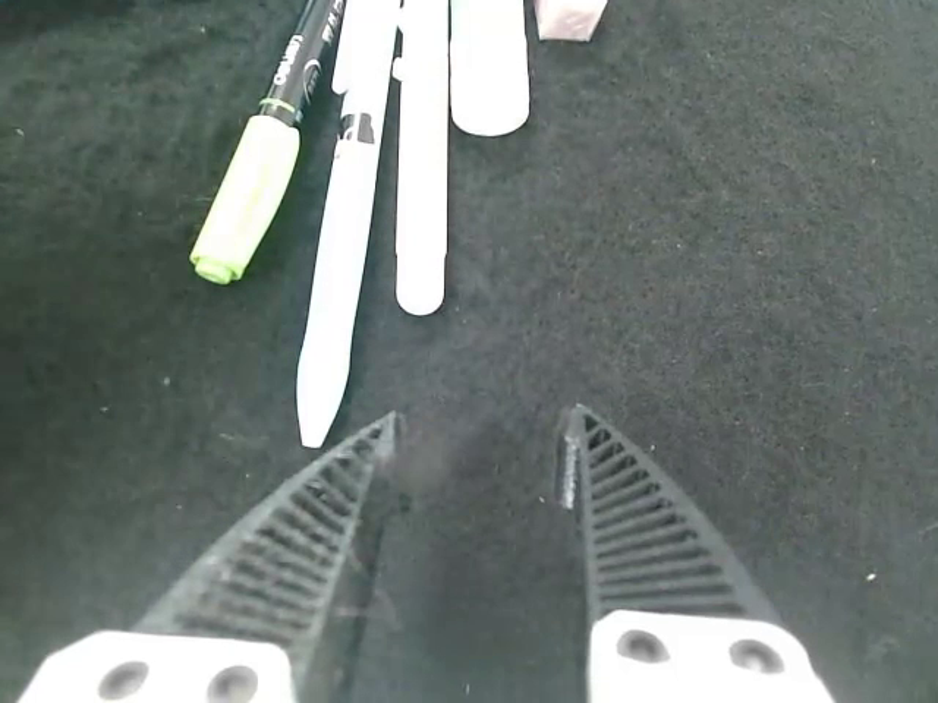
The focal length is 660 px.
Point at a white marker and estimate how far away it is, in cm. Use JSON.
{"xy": [487, 59], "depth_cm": 17.0}
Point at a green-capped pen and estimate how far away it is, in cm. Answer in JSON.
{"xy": [245, 191], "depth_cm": 15.6}
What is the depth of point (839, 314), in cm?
18.3
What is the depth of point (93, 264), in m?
0.15
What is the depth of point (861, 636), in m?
0.16
